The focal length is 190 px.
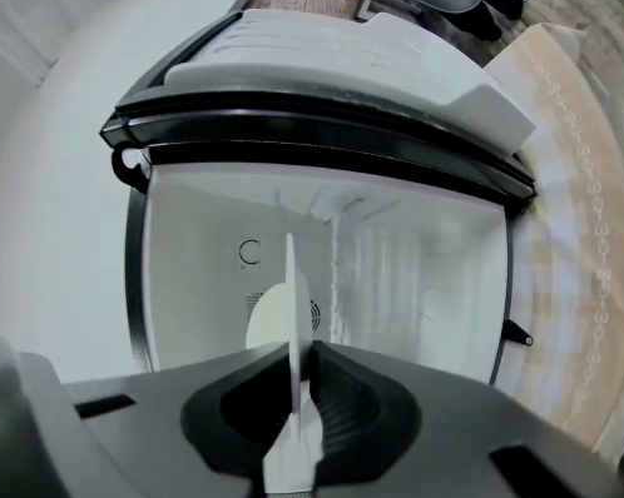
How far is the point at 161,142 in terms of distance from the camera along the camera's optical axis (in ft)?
0.350

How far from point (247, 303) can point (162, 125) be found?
300mm

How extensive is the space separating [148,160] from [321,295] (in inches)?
12.55

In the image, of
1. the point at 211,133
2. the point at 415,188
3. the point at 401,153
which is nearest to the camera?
the point at 211,133

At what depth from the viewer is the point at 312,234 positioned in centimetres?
34.3

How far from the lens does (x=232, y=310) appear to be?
32.2cm

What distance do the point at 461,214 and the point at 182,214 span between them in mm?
329

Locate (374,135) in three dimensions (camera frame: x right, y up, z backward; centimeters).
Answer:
(4.5, 8.1, -12.1)

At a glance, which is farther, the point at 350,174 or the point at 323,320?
the point at 323,320

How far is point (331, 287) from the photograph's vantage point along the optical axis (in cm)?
35.0

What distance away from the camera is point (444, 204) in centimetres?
19.2

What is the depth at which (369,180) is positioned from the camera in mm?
159

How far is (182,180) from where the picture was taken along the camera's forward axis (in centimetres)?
13.9

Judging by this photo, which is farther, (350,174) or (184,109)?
(350,174)

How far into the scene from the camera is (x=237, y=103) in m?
0.094

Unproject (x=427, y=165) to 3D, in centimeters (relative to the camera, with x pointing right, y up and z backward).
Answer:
(10.6, 7.6, -15.1)

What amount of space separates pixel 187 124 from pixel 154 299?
0.140 meters

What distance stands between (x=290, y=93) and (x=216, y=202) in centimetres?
13.1

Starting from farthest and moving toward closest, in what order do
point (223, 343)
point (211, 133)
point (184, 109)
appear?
point (223, 343)
point (211, 133)
point (184, 109)

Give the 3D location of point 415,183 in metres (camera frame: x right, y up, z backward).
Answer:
(0.101, 0.064, -0.169)

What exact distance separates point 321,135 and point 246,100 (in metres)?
0.055

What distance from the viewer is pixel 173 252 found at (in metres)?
0.157

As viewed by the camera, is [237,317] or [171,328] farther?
[237,317]
